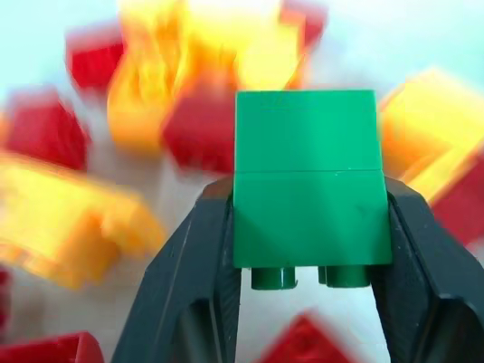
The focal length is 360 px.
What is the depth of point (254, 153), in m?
0.081
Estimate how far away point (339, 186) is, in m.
0.077
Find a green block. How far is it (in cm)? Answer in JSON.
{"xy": [308, 176], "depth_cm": 7.8}
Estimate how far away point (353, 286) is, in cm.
7.5
